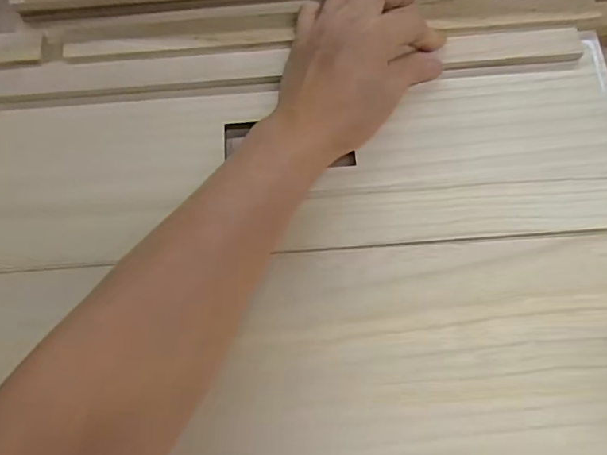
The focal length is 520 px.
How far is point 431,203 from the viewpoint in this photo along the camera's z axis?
33.8cm

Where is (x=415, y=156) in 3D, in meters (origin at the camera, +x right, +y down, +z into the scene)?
(0.076, -0.048, 0.350)

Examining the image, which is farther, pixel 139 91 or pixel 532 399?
pixel 139 91

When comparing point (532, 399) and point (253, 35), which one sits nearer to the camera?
point (532, 399)

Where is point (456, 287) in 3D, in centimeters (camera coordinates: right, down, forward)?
(9.3, 3.7, 31.5)

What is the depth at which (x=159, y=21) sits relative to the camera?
0.39m

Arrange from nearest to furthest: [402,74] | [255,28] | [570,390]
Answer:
[570,390]
[402,74]
[255,28]

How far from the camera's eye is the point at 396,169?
347mm

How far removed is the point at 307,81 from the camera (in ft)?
1.03

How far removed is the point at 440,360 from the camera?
306mm

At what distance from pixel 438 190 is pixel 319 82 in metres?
0.10

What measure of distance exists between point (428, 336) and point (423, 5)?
238 millimetres

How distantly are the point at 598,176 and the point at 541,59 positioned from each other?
92 mm

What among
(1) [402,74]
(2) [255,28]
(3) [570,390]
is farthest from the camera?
(2) [255,28]

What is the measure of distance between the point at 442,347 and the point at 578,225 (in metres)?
0.12

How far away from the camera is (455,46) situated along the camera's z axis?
36.6 centimetres

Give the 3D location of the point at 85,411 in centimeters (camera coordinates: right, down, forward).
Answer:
(-8.0, 6.8, 19.2)

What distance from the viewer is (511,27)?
0.37 m

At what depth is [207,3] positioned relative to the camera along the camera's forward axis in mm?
390

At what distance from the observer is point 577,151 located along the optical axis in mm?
351

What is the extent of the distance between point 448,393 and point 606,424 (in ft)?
0.28

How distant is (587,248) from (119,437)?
11.15 inches
